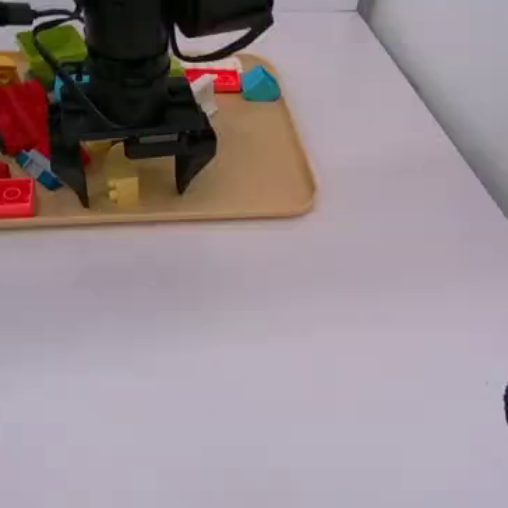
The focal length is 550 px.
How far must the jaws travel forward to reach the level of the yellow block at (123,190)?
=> 34.5 centimetres along the approach axis.
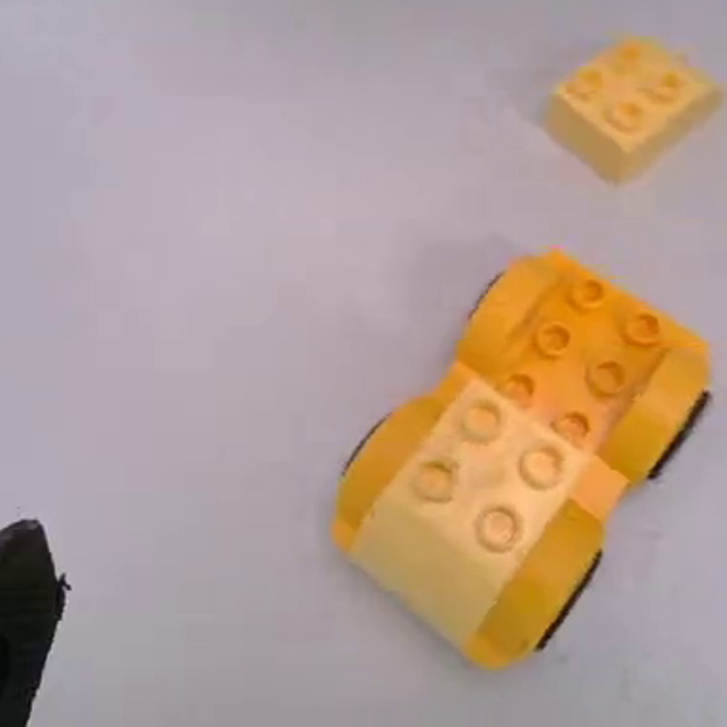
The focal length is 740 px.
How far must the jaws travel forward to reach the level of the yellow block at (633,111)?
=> 15.0 centimetres along the approach axis.
